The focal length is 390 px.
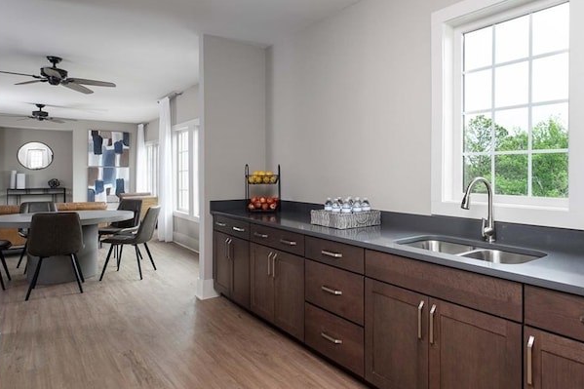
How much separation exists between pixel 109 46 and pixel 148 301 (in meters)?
2.72

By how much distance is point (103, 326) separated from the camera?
10.3 ft

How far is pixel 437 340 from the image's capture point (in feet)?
5.78

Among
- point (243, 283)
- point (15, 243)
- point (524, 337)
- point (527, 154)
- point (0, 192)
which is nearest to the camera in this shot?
point (524, 337)

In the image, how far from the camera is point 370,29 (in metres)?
2.95

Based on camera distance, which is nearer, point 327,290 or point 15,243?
point 327,290

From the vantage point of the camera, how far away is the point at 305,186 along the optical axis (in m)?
3.72

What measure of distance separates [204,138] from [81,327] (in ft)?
6.29

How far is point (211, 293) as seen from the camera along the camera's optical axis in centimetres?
388

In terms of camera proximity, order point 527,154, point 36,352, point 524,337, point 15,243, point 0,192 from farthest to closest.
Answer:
point 0,192
point 15,243
point 36,352
point 527,154
point 524,337

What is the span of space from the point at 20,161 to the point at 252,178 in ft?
27.2

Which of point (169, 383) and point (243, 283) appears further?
point (243, 283)

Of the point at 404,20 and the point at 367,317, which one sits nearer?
the point at 367,317

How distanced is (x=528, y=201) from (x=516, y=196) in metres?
0.07

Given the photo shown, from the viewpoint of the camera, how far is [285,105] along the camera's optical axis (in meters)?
3.96

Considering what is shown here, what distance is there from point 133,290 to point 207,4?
9.55 feet

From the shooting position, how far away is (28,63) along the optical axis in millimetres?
4864

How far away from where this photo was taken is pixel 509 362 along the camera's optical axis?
4.92ft

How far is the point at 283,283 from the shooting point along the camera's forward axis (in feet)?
9.33

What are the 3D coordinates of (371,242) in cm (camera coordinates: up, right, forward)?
(-25, 43, 211)

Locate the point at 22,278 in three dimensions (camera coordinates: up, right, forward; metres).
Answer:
(-0.98, -3.15, 4.61)

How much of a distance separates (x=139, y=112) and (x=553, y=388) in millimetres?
8541

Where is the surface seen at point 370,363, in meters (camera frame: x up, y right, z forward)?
(-0.90, 0.42, 2.13)
